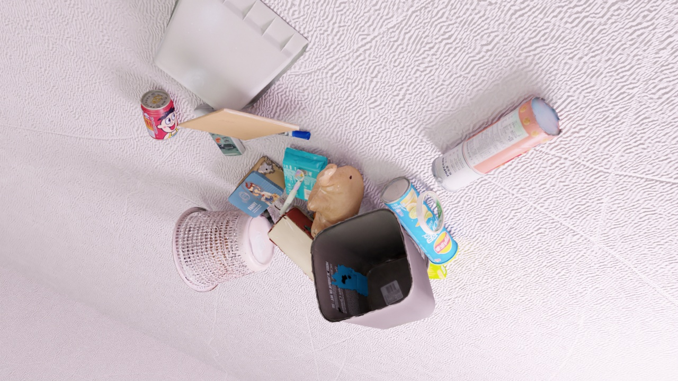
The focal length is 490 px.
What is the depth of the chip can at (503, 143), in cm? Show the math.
Opposite edges: (434, 178), (555, 111)
Real span across the line of sight ≈ 22.8 cm
Apparent span = √((555 − 434)² + (178 − 111)²) = 138 px
Depth = focal length × real span ÷ apparent span = 490 × 22.8 ÷ 138 = 81.0 cm
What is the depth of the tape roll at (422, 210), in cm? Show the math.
Opposite edges: (424, 191), (436, 234)
Real span across the line of sight ≈ 8.8 cm
Apparent span = √((436 − 424)² + (234 − 191)²) = 45 px
Depth = focal length × real span ÷ apparent span = 490 × 8.8 ÷ 45 = 95.8 cm
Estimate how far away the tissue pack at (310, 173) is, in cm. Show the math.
Opposite edges: (307, 152), (296, 197)
Real span across the line of sight ≈ 10.0 cm
Apparent span = √((307 − 296)² + (197 − 152)²) = 46 px
Depth = focal length × real span ÷ apparent span = 490 × 10.0 ÷ 46 = 106.5 cm
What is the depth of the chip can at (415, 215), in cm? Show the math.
Opposite edges: (393, 179), (455, 256)
Real span across the line of sight ≈ 20.6 cm
Apparent span = √((455 − 393)² + (256 − 179)²) = 99 px
Depth = focal length × real span ÷ apparent span = 490 × 20.6 ÷ 99 = 102.0 cm
